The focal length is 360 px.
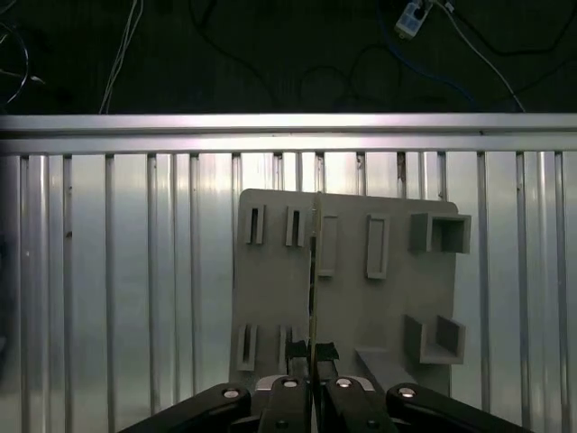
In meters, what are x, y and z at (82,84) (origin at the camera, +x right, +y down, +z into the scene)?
(-0.680, -0.451, 1.166)

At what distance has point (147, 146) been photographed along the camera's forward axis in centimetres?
33.7

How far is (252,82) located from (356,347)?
103.8 centimetres

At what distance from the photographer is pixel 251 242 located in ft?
1.067

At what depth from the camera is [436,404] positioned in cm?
10.0

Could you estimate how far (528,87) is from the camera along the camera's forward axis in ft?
4.000

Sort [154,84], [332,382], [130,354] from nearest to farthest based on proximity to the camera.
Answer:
[332,382] → [130,354] → [154,84]

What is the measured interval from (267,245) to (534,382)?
29.3 centimetres

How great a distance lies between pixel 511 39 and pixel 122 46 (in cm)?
132.8

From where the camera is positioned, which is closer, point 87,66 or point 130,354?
point 130,354

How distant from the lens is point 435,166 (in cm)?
34.7

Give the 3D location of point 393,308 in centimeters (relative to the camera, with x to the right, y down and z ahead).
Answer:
(9.9, 8.3, 33.4)

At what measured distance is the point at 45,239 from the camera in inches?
13.06

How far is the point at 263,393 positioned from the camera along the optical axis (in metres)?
0.112

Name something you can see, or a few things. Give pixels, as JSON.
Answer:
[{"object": "memory stick", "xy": [316, 270]}]

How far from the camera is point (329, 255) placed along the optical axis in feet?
1.070

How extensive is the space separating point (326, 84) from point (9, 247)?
1.056 meters

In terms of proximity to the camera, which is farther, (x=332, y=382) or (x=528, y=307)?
(x=528, y=307)
